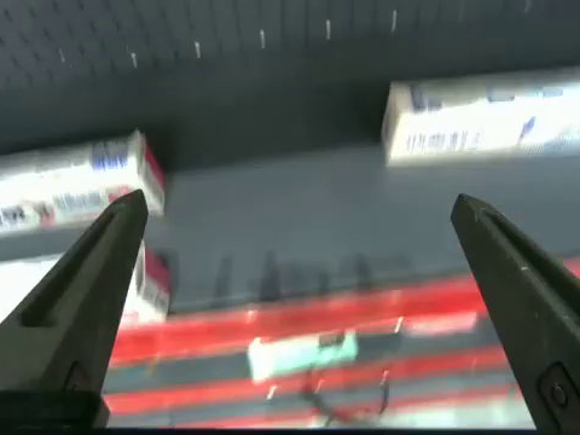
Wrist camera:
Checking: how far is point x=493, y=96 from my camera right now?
0.326 m.

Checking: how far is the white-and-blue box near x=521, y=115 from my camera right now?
0.327 m.

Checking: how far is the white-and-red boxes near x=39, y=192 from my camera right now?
0.337 m.

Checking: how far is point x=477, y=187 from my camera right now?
0.352 m.

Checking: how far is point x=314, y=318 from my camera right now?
0.316 m.

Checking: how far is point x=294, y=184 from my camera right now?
0.374 m.

